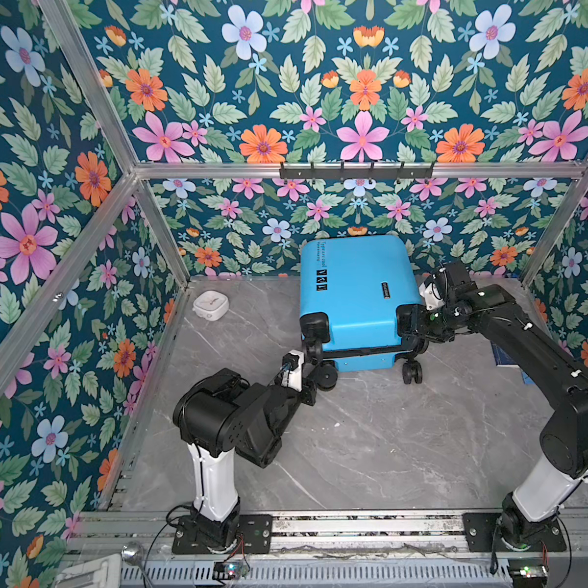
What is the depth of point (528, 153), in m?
0.929
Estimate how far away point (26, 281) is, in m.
0.652
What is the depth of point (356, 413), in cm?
92.4
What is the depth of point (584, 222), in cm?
98.8
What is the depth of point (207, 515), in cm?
63.5
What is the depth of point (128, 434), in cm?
93.6
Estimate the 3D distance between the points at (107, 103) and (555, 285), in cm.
130.0
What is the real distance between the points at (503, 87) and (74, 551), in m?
1.358
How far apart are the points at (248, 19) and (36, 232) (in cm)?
57.8
